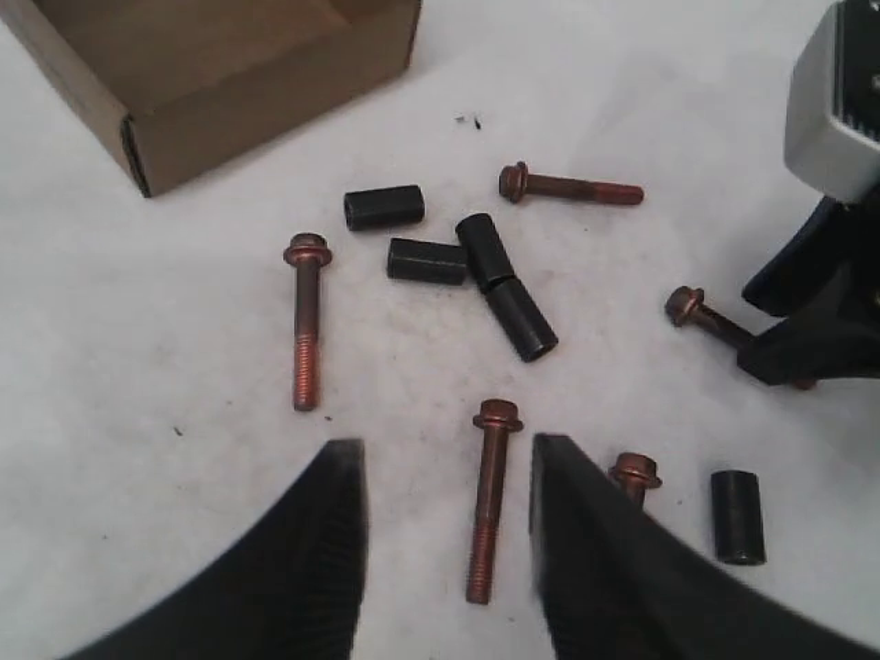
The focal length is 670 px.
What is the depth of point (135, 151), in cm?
25.2
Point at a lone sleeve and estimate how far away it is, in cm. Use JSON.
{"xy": [736, 516], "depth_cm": 25.8}
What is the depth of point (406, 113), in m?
0.322
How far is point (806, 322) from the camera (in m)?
0.259
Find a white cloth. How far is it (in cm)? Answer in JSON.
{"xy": [180, 359], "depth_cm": 25.5}
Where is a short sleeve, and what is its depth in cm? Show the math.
Location: (384, 208)
Endpoints: (344, 213), (424, 203)
Span in the image = sqrt((424 - 344)^2 + (213 - 203)^2) = 81 px
Actual span ≈ 3.5 cm
Distance = focal length * actual span / span in the image = 670 * 3.5 / 81 = 29.0 cm
